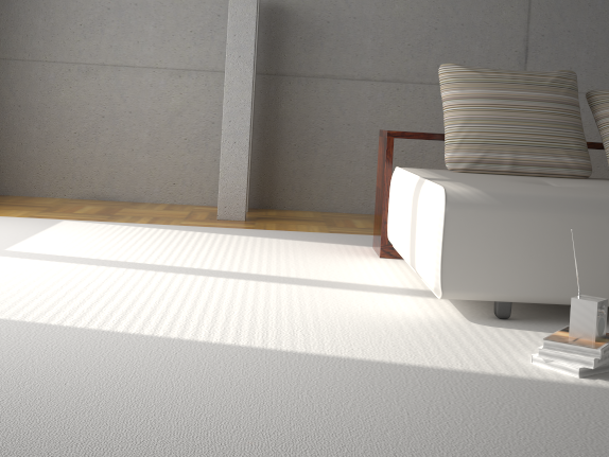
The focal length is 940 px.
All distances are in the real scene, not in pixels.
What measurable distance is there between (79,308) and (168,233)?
223 cm

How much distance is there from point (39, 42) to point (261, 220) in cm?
237

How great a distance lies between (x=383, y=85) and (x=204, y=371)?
506 centimetres

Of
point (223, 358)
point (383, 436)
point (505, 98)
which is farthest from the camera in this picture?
point (505, 98)

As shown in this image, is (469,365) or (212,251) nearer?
(469,365)

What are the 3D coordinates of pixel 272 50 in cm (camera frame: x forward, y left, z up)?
(749, 26, 144)

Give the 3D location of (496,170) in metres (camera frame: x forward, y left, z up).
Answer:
(4.92, -1.01, 0.31)

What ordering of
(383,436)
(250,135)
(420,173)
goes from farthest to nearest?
(250,135) > (420,173) > (383,436)

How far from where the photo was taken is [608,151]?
4.97 m

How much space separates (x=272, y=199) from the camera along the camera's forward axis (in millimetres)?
7633

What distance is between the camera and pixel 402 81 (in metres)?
7.55

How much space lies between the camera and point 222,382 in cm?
273

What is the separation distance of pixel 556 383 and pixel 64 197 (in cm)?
544

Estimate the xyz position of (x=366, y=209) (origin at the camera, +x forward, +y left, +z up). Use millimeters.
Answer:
(7666, -507, 158)

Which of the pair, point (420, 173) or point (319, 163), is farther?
point (319, 163)

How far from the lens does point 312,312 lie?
3.75 m

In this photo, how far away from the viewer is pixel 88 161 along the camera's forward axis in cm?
755

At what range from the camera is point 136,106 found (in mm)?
7511

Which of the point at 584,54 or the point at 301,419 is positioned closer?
the point at 301,419

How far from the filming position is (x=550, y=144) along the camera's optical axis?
16.2 feet

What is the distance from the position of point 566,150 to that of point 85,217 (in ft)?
10.6

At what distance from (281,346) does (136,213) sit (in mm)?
3823

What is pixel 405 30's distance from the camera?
750cm
